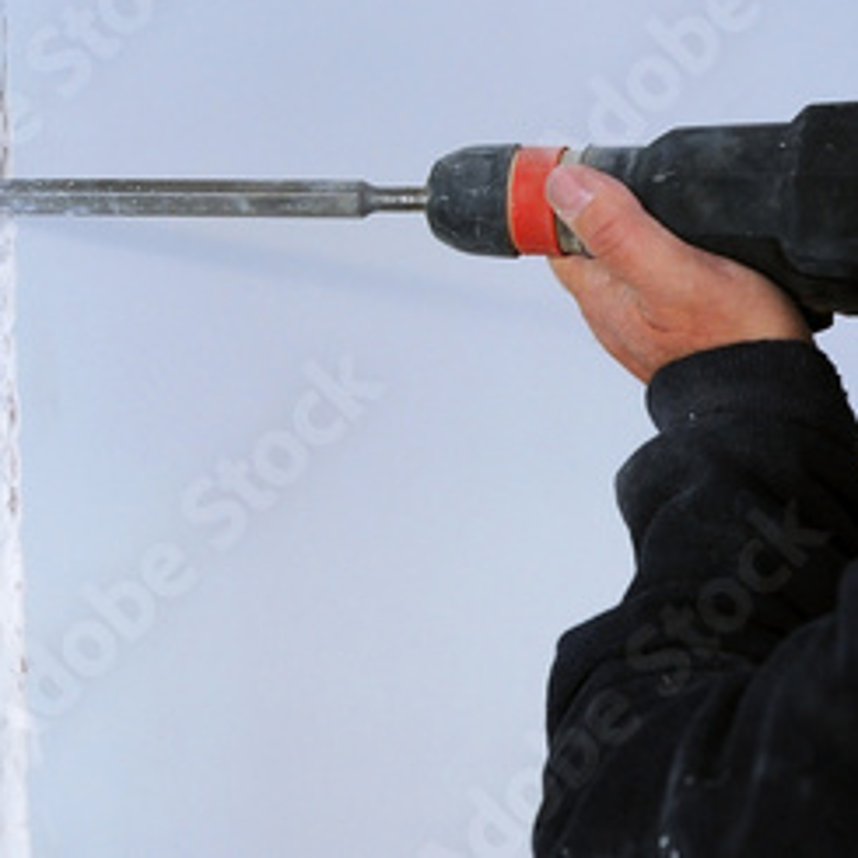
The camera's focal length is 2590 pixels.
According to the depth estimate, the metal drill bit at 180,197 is 1.24m from the camera.
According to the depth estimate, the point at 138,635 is 1.32m from the camera.
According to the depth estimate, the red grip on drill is 1.10m from the camera.
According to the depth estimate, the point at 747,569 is 0.98m from the camera.
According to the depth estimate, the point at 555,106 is 1.24m from the camera.
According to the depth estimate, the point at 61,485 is 1.34m from the camera.
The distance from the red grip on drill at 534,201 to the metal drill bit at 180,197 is 0.20m.
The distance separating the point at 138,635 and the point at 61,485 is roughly 0.09m.
